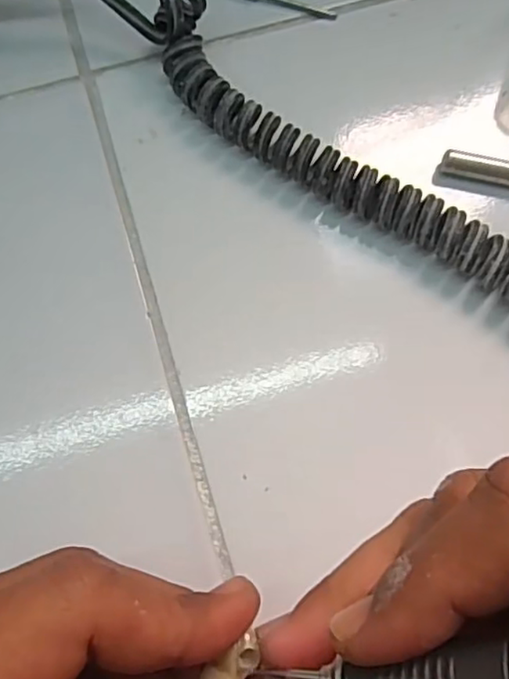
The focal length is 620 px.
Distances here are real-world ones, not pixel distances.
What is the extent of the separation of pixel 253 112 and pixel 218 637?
0.159 metres

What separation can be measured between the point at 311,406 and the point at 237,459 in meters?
0.029

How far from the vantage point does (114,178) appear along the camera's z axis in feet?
0.704

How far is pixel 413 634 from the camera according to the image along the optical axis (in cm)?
12.1

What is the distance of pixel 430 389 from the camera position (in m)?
0.202

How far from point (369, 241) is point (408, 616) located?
0.126 metres

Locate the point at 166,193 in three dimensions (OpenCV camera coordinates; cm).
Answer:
(-3.2, -5.2, 21.5)

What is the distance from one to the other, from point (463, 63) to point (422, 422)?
5.29 inches

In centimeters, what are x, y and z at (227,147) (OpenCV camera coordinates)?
(-1.0, -6.9, 21.9)

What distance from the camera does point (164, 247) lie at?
20.9 cm

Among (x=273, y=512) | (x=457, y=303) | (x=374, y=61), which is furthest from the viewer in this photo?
(x=374, y=61)

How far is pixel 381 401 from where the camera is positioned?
0.658 ft

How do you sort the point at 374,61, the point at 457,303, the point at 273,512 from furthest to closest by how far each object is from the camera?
the point at 374,61 → the point at 457,303 → the point at 273,512

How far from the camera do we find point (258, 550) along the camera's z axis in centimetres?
18.4

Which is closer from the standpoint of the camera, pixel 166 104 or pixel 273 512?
pixel 273 512

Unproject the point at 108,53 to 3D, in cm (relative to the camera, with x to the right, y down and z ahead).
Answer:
(-5.6, -10.9, 22.8)

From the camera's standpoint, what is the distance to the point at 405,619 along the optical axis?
0.401 ft

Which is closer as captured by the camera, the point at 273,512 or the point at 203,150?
the point at 273,512

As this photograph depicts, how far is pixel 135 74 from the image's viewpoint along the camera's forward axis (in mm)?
228

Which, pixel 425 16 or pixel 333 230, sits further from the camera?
pixel 425 16

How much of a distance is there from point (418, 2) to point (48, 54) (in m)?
0.147

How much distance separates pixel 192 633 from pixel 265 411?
0.247 ft

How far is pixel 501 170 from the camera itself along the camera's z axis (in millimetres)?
215
